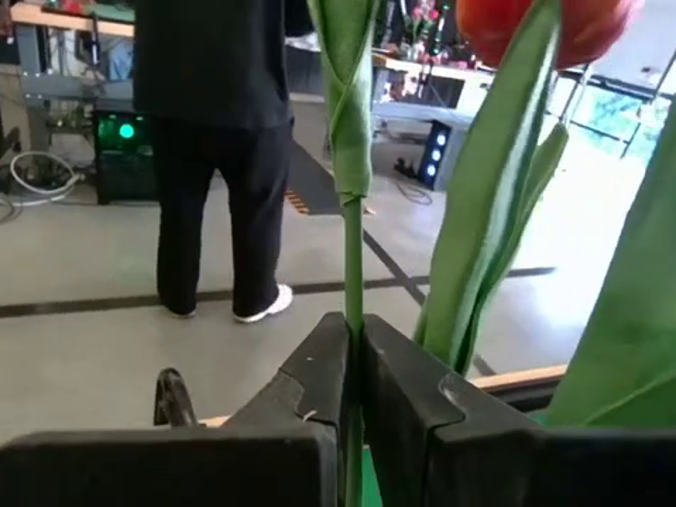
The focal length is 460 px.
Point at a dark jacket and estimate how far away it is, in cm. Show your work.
Position in the image: (210, 81)
Endpoints: (134, 63), (284, 63)
Size in the image = 284 - 134 = 150 px
True size ≈ 39.4 cm
Distance = focal length · true size / size in the image = 460 · 39.4 / 150 = 120.8 cm
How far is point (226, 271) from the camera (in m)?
2.082
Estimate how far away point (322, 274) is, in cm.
218.8
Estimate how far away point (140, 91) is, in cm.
123.0
